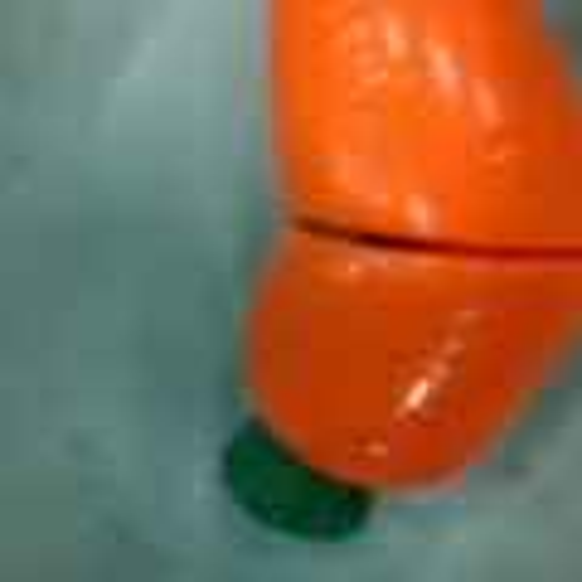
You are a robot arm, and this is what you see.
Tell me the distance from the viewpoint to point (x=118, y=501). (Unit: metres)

0.107 meters

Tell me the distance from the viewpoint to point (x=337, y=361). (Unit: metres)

0.085 meters

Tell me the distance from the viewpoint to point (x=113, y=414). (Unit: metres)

0.107 meters

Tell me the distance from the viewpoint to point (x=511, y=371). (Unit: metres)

0.085 meters

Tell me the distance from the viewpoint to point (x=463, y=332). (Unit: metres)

0.082 meters

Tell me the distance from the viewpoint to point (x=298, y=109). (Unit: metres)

0.086 meters

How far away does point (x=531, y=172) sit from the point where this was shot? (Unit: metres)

0.081 meters

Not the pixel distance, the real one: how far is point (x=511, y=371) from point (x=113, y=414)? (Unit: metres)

0.057 meters

